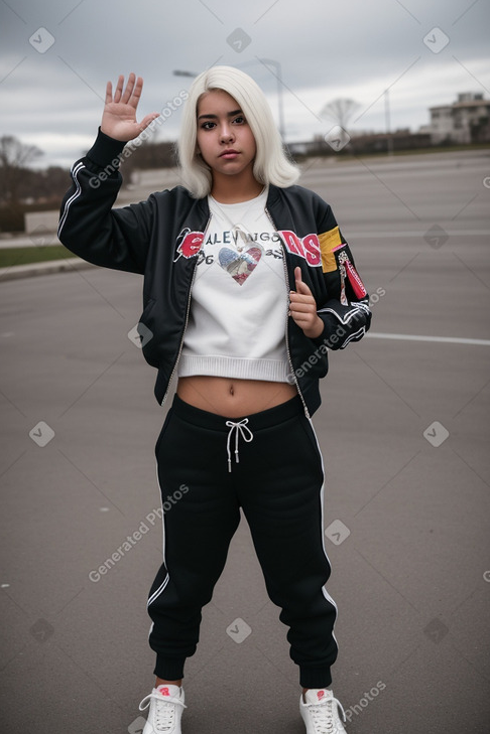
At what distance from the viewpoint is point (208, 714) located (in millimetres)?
3108

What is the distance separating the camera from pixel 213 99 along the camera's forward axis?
2.66 metres

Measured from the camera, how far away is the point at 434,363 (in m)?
7.76

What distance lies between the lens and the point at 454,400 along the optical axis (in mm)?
6609

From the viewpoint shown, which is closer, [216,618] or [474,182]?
[216,618]

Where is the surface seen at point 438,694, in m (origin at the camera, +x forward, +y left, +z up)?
(3.14, -0.69, -1.17)

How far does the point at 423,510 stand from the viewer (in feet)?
15.5

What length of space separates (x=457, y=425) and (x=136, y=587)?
287cm

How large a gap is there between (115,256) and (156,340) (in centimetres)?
30

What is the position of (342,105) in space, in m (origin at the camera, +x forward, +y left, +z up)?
(42.86, -4.74, 12.78)

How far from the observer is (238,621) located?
3.71 metres

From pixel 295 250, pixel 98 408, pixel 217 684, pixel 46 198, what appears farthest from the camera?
pixel 46 198

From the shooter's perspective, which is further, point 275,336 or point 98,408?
point 98,408

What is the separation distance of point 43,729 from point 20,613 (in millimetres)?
886

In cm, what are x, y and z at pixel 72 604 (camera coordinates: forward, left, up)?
(390, 77, -106)

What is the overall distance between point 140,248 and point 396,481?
2.84 m

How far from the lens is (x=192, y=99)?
2.69 m

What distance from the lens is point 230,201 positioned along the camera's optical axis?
2804 millimetres

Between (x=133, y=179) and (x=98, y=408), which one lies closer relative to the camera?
(x=98, y=408)

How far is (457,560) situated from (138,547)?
5.15ft

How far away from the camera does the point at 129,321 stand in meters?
10.6

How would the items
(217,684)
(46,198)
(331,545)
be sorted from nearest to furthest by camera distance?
(217,684) → (331,545) → (46,198)

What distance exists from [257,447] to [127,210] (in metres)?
0.85
